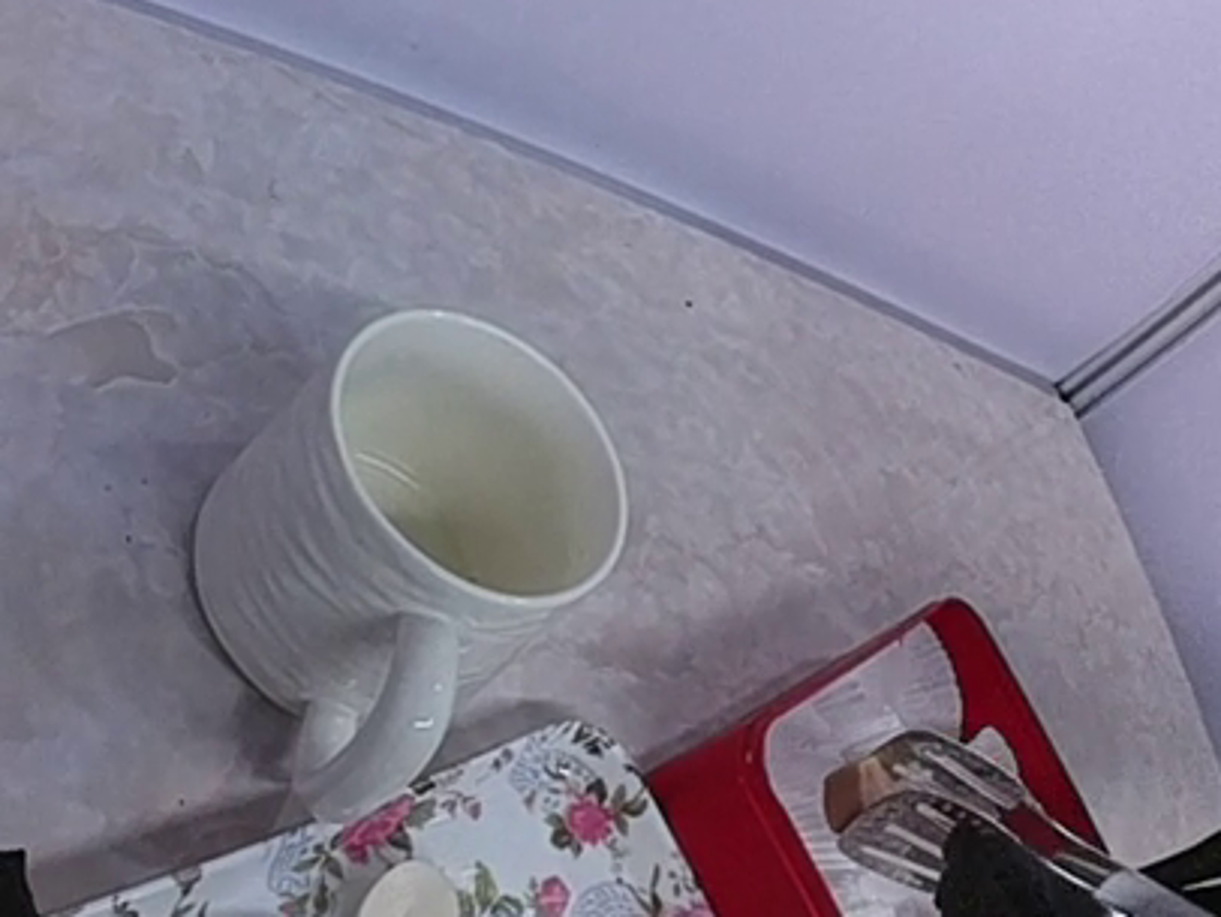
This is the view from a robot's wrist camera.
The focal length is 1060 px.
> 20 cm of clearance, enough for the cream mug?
Yep.
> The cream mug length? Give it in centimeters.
12.2 cm.
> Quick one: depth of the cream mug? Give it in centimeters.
32.8 cm.
